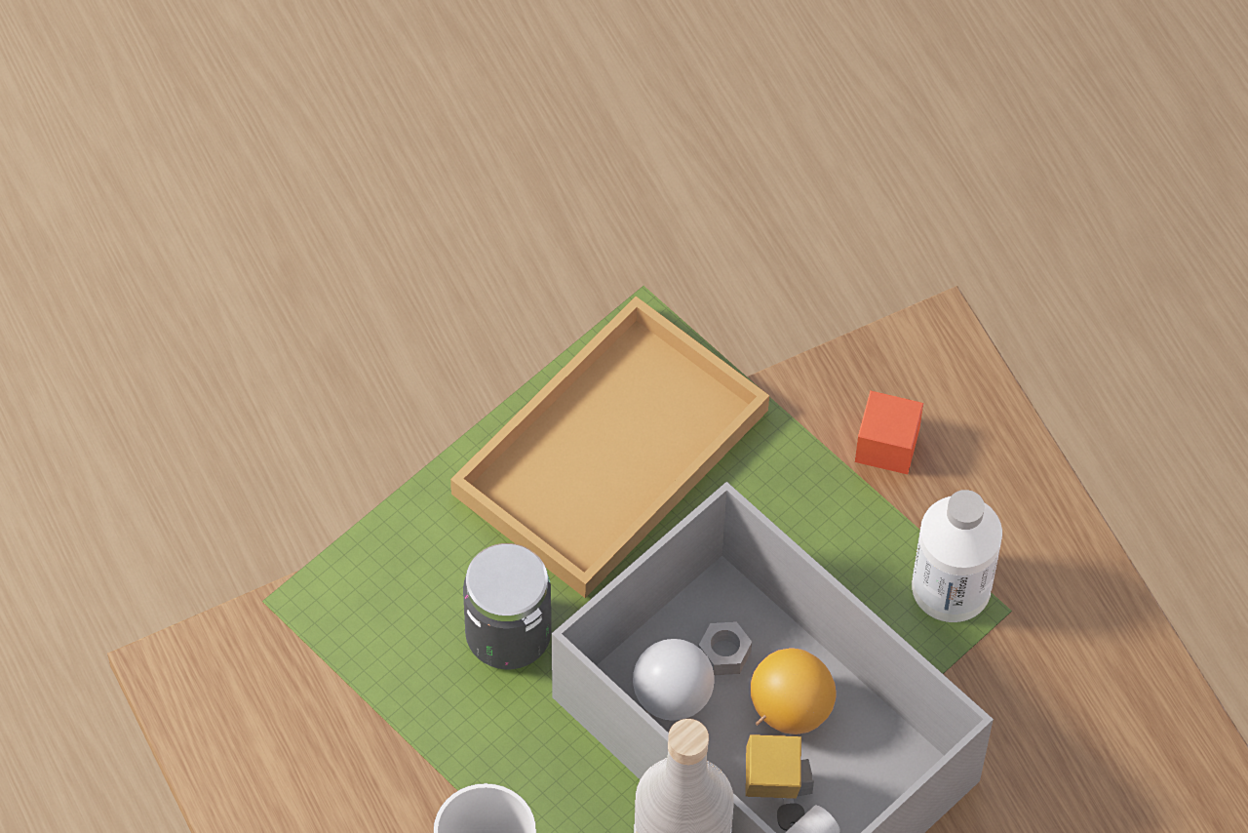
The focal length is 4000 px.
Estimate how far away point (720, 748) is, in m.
3.303
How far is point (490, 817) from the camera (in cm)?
321.6
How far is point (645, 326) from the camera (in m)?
3.498
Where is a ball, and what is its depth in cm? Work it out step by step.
Location: (673, 679)
Endpoints: (638, 697), (709, 661)
Size in the image = √((709 − 638)² + (697 − 661)²) = 80 px
True size ≈ 6.4 cm
Distance from the camera = focal length × true size / size in the image = 4000 × 6.4 / 80 = 320.0 cm
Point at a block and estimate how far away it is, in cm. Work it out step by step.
Location: (773, 766)
Endpoints: (772, 797), (774, 736)
Size in the image = √((774 − 772)² + (797 − 736)²) = 61 px
True size ≈ 5.0 cm
Distance from the camera = focal length × true size / size in the image = 4000 × 5.0 / 61 = 327.9 cm
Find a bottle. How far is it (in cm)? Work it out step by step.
Location: (956, 557)
Endpoints: (918, 548), (996, 563)
Size in the image = √((996 − 918)² + (563 − 548)²) = 79 px
True size ≈ 6.6 cm
Distance from the camera = focal length × true size / size in the image = 4000 × 6.6 / 79 = 334.2 cm
